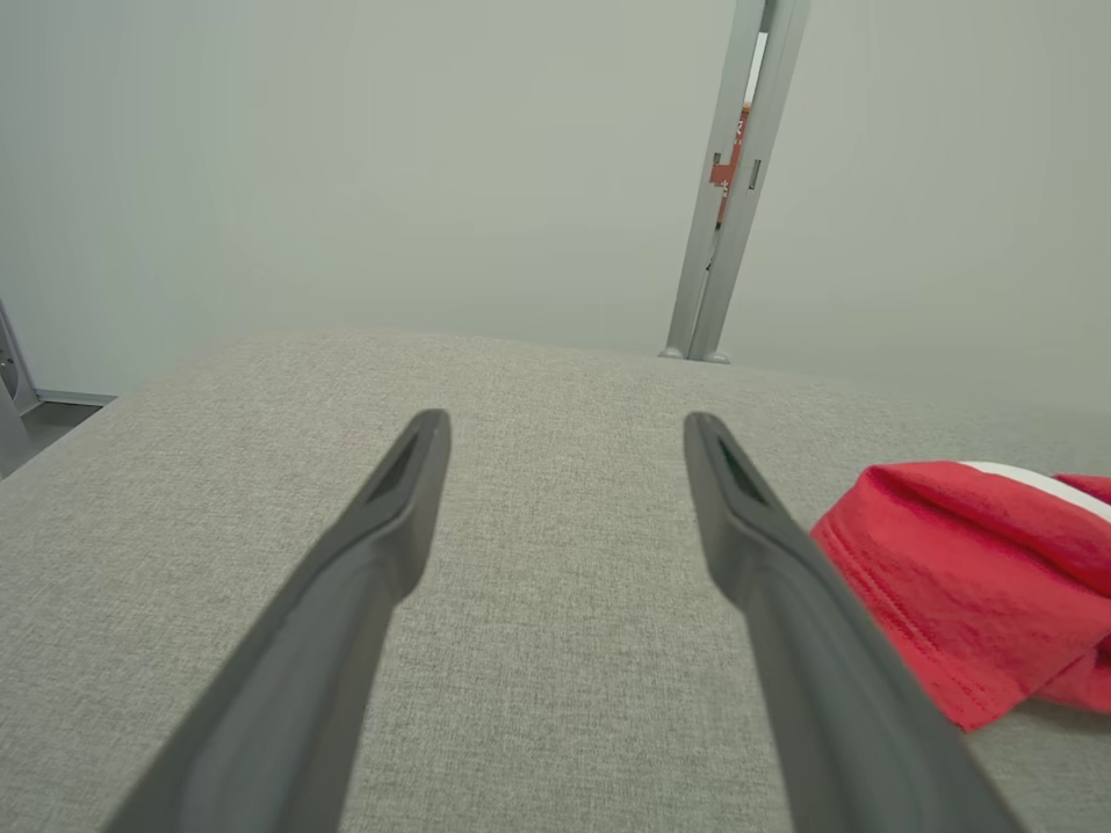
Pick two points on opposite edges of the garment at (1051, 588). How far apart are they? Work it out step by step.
Physical size ≈ 8.7 cm
Opposite edges: (1051, 477), (1051, 700)
Size in the image = 700 - 477 = 223 px
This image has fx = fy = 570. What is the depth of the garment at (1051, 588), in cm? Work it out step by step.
Depth = focal length * physical size / size in the image = 570 * 8.7 / 223 = 22.2 cm
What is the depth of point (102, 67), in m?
0.646
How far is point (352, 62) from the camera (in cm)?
64.3
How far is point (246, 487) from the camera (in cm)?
29.0
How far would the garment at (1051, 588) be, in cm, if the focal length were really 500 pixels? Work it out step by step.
Depth = focal length * physical size / size in the image = 500 * 8.7 / 223 = 19.5 cm
